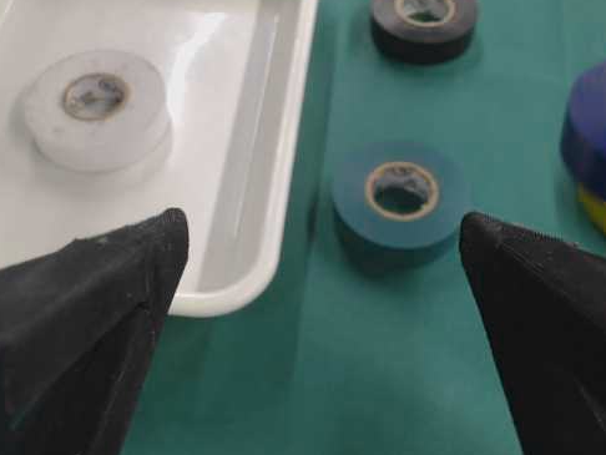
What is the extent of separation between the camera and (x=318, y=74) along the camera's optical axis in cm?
47.8

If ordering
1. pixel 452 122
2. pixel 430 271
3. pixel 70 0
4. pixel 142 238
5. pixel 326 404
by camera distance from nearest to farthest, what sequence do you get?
pixel 142 238, pixel 326 404, pixel 430 271, pixel 452 122, pixel 70 0

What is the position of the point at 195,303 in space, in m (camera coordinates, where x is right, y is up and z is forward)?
(-0.046, -0.032, 0.341)

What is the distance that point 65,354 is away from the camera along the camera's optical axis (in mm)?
105

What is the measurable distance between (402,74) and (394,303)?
0.522ft

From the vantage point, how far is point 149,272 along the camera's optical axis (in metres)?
0.141

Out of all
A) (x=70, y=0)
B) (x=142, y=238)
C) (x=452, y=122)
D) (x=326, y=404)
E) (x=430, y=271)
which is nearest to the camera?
(x=142, y=238)

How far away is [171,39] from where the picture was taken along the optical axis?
495 mm

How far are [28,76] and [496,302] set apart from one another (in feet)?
1.318

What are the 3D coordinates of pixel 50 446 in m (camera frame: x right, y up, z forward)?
(-0.039, -0.034, 0.125)

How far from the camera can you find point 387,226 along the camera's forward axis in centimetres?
39.2

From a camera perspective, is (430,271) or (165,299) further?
(430,271)

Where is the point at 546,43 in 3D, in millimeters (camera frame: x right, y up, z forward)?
(154, 117, 495)

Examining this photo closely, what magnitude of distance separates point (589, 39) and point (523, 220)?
15.5cm

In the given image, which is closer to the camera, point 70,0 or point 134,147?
point 134,147

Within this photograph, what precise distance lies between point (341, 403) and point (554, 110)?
222 millimetres

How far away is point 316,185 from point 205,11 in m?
0.158

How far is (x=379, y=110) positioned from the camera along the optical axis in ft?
1.516

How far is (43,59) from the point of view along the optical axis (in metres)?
0.484

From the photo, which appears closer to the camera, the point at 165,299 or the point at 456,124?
the point at 165,299

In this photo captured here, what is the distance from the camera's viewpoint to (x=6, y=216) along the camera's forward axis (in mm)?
417

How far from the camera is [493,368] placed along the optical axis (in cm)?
37.0
